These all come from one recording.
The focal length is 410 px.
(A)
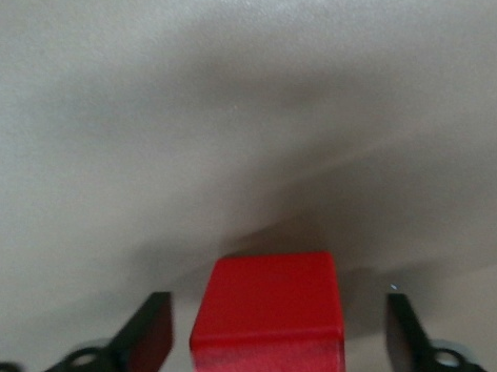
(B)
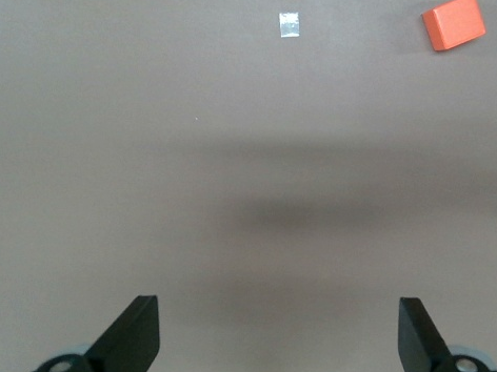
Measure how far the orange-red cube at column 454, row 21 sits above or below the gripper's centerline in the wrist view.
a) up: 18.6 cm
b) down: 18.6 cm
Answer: a
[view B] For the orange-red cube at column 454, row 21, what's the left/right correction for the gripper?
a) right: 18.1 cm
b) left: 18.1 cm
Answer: a
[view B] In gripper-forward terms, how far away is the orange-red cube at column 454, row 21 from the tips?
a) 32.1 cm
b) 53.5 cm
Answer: a
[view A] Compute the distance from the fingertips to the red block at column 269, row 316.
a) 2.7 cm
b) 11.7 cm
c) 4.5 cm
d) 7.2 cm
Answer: a
